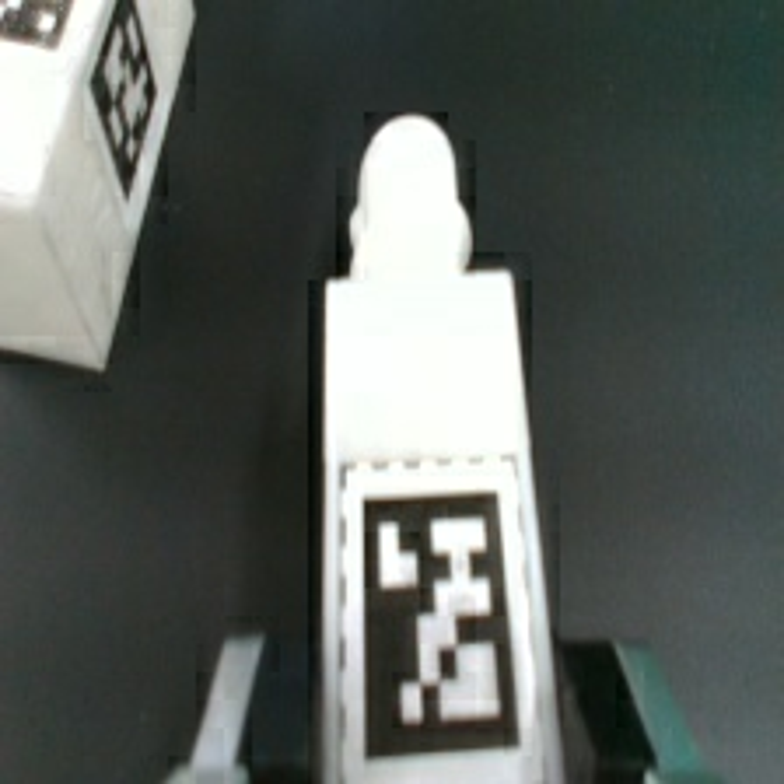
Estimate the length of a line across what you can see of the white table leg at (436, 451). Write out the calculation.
Physical span ≈ 3.1 cm
Opposite edges: (323, 451), (530, 451)
Span in pixels = 530 − 323 = 207 px
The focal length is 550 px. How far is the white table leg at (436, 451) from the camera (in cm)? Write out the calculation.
Depth = focal length × physical span / span in pixels = 550 × 3.1 / 207 = 8.2 cm
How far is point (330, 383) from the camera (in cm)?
8.6
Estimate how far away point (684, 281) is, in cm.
13.3
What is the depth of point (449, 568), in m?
0.077
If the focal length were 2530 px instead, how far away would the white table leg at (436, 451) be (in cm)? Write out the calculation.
Depth = focal length × physical span / span in pixels = 2530 × 3.1 / 207 = 37.9 cm
